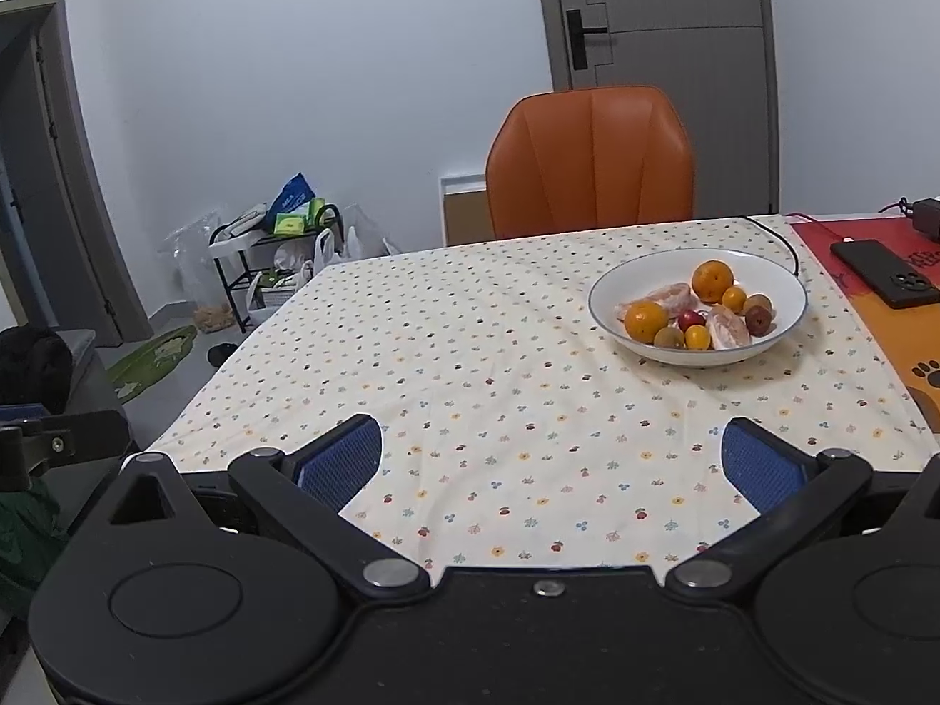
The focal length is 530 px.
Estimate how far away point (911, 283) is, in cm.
49.6
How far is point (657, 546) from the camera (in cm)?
29.0
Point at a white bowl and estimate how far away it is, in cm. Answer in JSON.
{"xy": [631, 280], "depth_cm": 55.8}
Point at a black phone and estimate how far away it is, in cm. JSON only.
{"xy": [884, 270], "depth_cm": 53.5}
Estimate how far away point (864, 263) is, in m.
0.557
